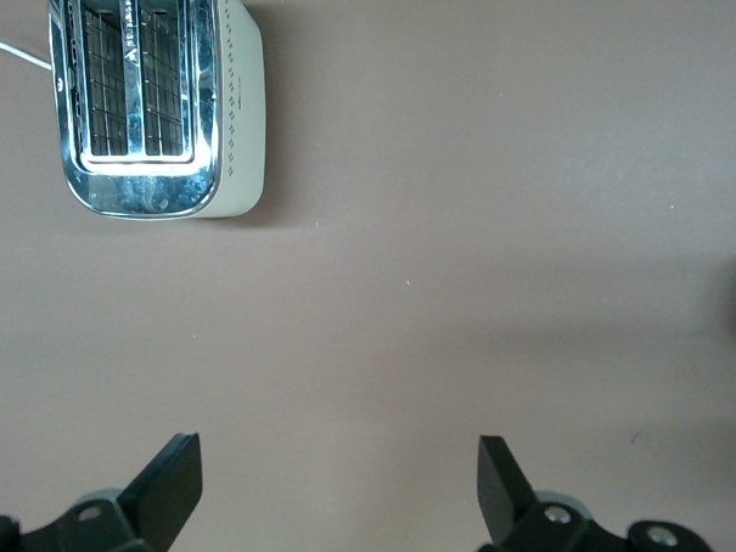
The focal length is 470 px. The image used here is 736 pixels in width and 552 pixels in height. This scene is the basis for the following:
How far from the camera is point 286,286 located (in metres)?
0.621

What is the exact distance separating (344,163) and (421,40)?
174 millimetres

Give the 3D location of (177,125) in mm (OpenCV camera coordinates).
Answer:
(-203, -159, 501)

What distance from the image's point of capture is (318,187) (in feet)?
1.979

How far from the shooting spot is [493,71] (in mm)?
575

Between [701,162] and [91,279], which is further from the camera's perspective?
[91,279]

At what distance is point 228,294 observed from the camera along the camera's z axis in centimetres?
62.7

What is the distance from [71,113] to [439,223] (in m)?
0.412

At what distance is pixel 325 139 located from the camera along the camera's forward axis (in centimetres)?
59.5

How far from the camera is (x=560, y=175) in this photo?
58.6 cm

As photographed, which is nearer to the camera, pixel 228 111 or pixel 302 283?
pixel 228 111

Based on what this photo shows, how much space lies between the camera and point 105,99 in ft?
1.520

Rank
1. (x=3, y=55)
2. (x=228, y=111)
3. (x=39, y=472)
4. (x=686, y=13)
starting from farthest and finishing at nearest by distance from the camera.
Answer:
(x=39, y=472), (x=3, y=55), (x=686, y=13), (x=228, y=111)

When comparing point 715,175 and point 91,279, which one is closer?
point 715,175

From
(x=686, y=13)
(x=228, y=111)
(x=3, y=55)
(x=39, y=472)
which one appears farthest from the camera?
(x=39, y=472)

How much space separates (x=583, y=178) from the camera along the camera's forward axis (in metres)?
0.586

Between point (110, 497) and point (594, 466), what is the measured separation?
66.2 cm

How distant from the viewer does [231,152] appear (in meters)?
0.470

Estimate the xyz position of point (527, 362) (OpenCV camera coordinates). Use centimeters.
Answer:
(21.0, 11.5, 61.8)

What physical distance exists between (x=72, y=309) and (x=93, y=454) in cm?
21.2

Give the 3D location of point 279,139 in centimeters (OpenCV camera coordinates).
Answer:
(-11.2, -17.3, 59.8)

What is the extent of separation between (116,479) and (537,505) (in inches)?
28.73

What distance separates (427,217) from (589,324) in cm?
25.2
